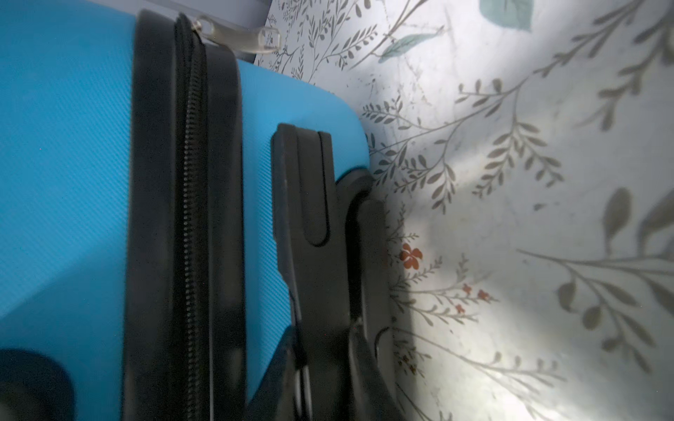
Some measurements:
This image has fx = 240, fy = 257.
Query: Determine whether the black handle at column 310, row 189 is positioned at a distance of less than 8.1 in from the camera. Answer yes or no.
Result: yes
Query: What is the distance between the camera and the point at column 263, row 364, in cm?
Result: approx. 8.2 cm
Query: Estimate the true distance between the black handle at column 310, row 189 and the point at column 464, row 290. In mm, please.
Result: approx. 83 mm
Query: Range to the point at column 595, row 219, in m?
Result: approx. 0.073 m
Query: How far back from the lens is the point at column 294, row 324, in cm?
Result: approx. 7.9 cm
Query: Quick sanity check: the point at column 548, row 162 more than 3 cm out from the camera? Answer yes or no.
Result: yes
